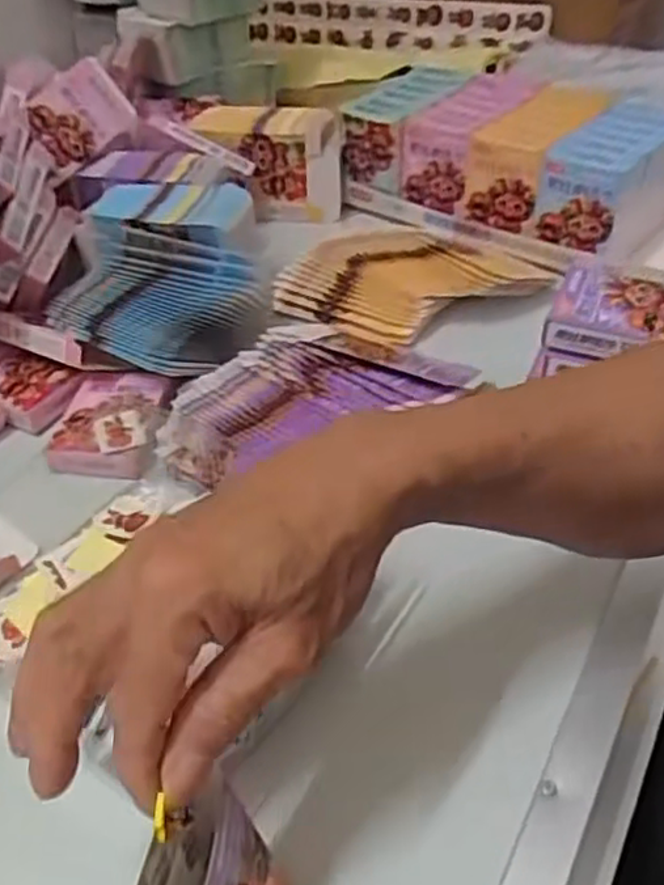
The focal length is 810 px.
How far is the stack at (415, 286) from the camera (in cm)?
66.9
